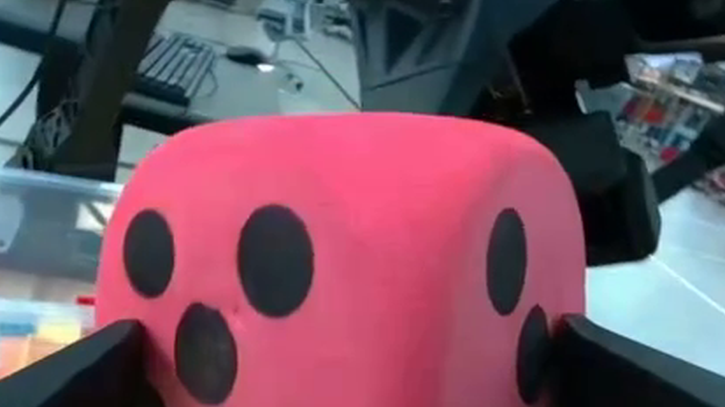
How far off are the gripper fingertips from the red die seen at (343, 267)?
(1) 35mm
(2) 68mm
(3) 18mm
1
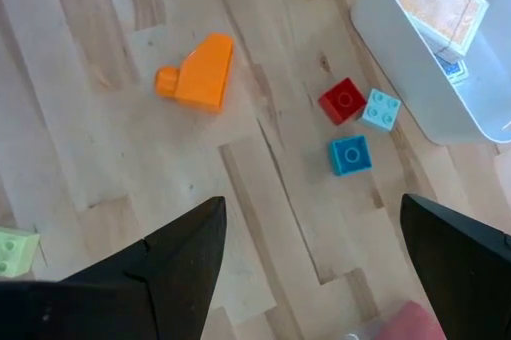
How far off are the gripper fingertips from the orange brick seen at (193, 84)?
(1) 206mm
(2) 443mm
1
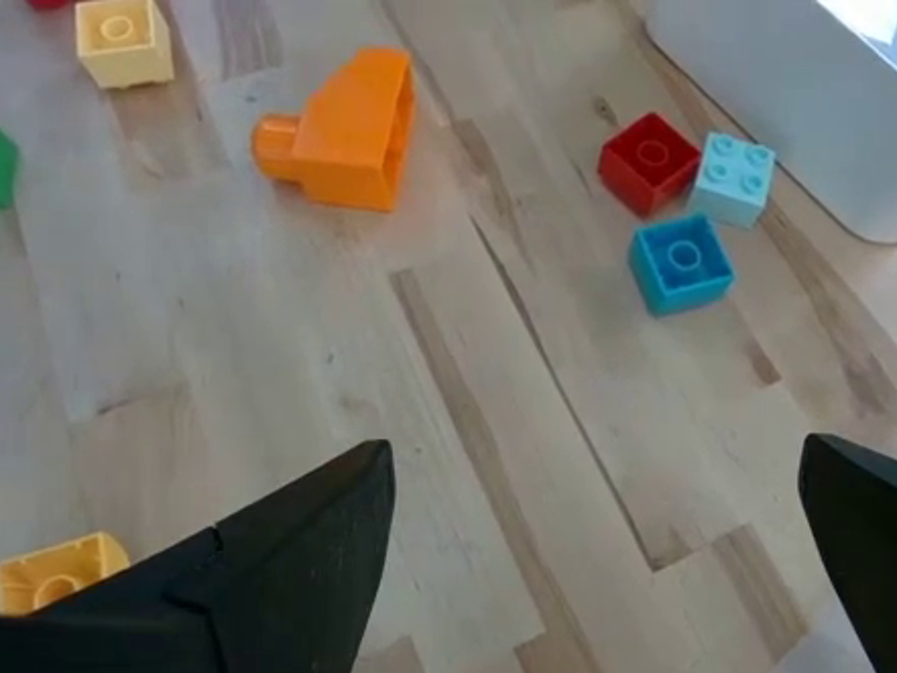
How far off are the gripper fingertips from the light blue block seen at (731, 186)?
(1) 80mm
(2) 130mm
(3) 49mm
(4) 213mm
4
